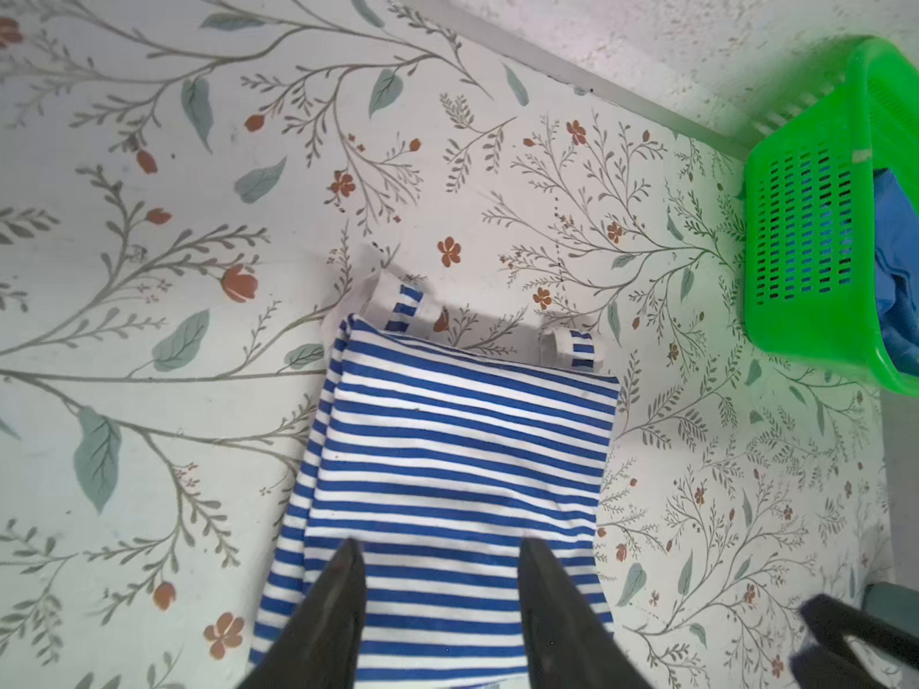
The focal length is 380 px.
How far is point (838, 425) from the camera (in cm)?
43.1
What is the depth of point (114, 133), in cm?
17.0
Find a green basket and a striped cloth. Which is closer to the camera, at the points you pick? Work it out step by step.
Green basket: at (883, 123), depth ≈ 35.8 cm
Striped cloth: at (454, 460), depth ≈ 20.5 cm
Depths: 20.5 < 35.8
Closer: striped cloth
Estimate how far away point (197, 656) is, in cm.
16.9
